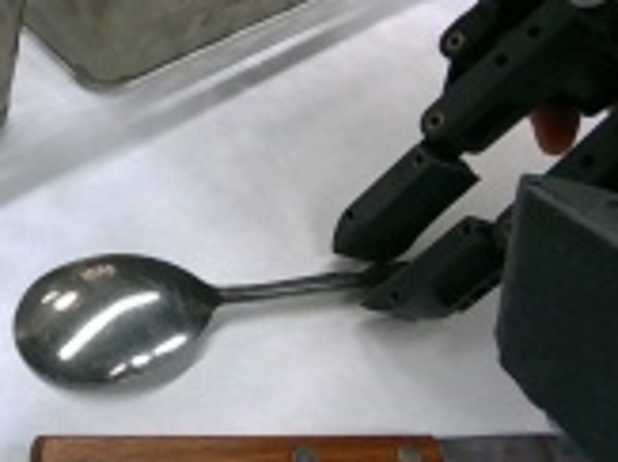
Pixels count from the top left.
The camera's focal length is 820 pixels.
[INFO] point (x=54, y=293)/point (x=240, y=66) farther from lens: point (x=240, y=66)
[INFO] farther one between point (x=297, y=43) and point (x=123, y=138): point (x=297, y=43)
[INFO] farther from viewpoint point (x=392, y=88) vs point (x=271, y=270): point (x=392, y=88)
